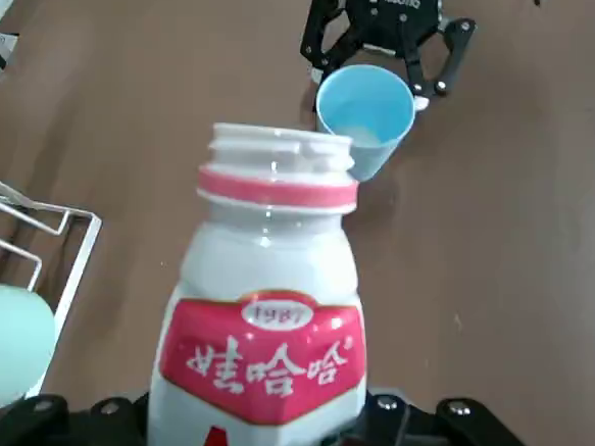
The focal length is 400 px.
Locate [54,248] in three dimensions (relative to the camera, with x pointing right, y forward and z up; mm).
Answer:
(-213, 342, -22)

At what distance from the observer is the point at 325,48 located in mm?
415

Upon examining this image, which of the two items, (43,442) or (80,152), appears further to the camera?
(80,152)

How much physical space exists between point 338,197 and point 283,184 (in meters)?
0.014

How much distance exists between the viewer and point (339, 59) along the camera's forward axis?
352mm

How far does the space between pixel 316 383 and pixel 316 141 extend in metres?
0.054

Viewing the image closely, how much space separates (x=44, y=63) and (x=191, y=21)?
163mm

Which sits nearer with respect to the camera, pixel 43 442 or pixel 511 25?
pixel 43 442

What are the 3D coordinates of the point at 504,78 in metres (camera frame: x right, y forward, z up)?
(0.221, 0.426, 0.154)

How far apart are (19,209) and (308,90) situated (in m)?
0.300

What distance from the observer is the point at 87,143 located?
1.267ft

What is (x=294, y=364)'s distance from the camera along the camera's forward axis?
0.277ft

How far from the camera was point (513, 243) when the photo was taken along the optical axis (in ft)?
1.180

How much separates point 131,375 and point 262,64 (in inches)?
12.85

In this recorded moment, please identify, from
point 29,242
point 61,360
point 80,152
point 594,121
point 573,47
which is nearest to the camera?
point 61,360

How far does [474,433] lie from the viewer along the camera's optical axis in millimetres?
89

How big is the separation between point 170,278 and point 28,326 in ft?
0.411

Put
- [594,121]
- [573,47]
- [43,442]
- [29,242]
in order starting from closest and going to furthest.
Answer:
1. [43,442]
2. [29,242]
3. [594,121]
4. [573,47]

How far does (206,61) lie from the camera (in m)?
0.425

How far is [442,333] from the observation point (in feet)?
1.081

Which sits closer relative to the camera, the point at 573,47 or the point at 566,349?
the point at 566,349

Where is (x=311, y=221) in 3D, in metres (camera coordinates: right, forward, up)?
(0.003, 0.088, 0.000)

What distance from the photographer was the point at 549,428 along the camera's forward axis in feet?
1.002
